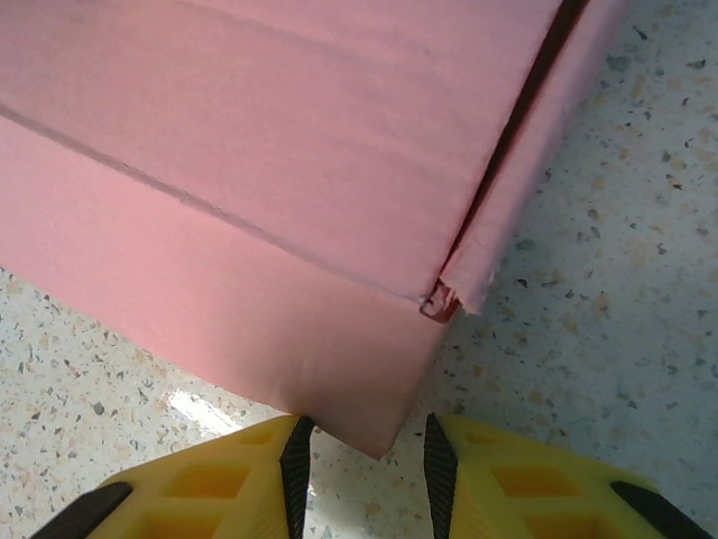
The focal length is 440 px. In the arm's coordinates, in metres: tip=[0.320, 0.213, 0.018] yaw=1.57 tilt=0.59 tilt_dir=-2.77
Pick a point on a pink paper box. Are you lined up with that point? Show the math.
Pink paper box: pixel (265, 185)
Where the gripper would land: (367, 437)
Error right in the picture ≈ -0.011 m
Error up in the picture ≈ 0.048 m
Picture right, in the arm's axes = (cos(yaw), sin(yaw)) = (cos(1.57), sin(1.57)) = (0.001, 1.000)
Picture up, in the arm's axes = (-sin(yaw), cos(yaw)) = (-1.000, 0.001)
Move = error right × picture right + error up × picture up = -0.011 × (0.001, 1.000) + 0.048 × (-1.000, 0.001) = (-0.048, -0.011) m
Goal = tip + move = (0.320, 0.213) + (-0.048, -0.011) = (0.272, 0.202) m
Distance to move = √((-0.048)² + (-0.011)²) = 0.049 m
Lined up (within 0.02 m)? 0.049 ≥ 0.02, so no
